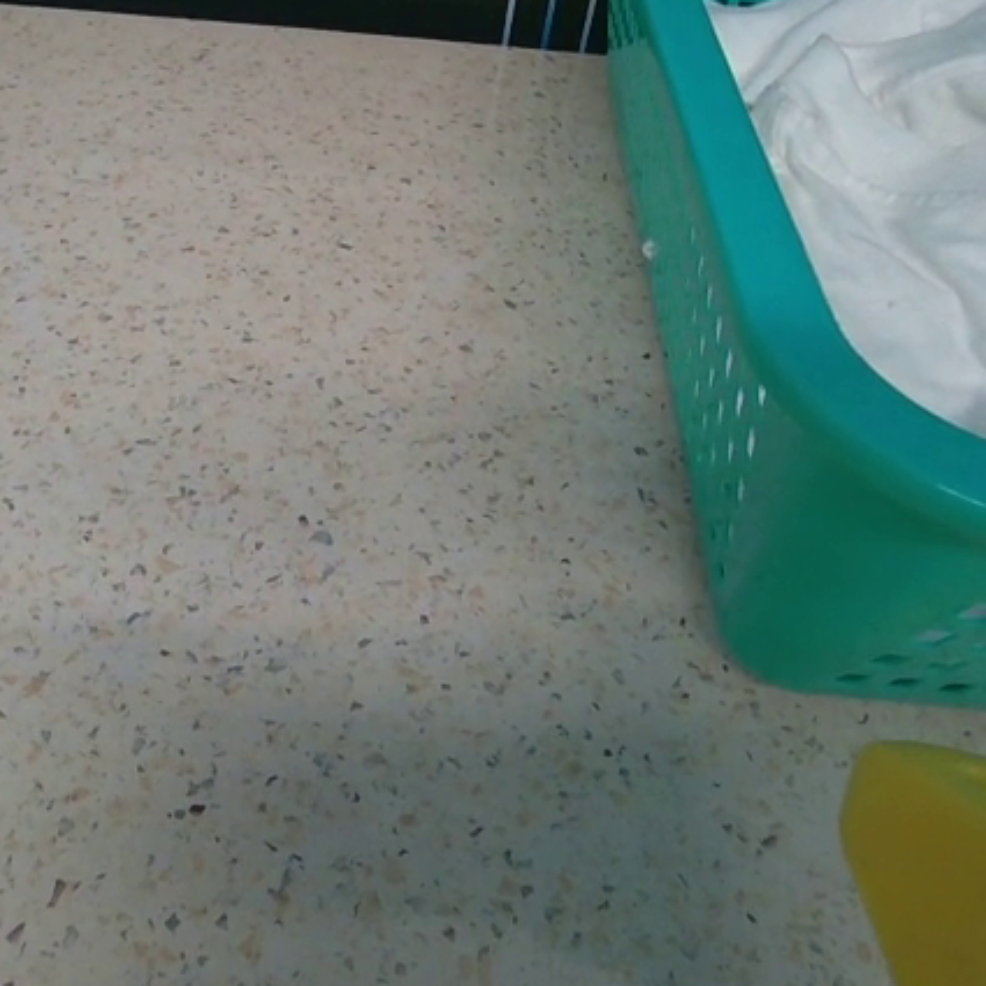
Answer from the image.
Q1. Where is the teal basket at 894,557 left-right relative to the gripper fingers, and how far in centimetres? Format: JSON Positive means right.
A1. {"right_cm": 8.0}

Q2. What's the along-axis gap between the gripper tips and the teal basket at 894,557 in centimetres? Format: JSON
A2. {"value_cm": 5.4}

